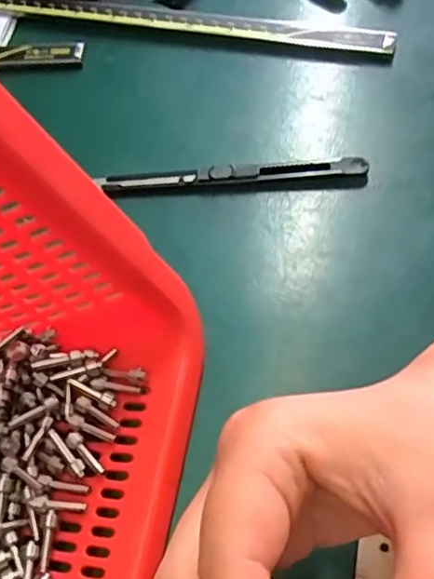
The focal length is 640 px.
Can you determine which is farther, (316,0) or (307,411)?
(316,0)

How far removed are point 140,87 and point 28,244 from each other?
0.18m

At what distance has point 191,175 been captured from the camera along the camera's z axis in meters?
0.34

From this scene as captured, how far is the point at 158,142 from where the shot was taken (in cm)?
35.7

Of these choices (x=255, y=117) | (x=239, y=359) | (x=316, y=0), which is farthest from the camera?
(x=316, y=0)

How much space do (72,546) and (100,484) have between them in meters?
0.03

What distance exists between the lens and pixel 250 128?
13.96 inches

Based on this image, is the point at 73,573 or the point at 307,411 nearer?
the point at 307,411

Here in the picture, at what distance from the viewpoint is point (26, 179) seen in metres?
0.21

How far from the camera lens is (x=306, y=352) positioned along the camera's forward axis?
288 millimetres

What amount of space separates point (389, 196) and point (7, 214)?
0.19 metres

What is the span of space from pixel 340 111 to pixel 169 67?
0.10 m

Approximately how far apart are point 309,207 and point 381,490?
0.19 metres

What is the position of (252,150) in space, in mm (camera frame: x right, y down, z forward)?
(19, -73, 346)

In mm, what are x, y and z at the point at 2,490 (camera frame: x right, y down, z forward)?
(-85, 79, 248)

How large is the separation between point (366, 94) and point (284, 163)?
70mm

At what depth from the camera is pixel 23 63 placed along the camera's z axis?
0.40 meters

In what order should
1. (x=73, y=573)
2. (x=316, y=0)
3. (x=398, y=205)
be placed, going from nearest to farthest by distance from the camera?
(x=73, y=573) < (x=398, y=205) < (x=316, y=0)

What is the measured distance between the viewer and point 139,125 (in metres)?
0.37

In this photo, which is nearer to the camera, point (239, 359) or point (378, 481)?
point (378, 481)

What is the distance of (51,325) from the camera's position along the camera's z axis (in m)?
0.28

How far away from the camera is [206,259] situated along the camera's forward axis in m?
0.32

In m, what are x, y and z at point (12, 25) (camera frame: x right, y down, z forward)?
(-0.129, -0.166, 0.413)
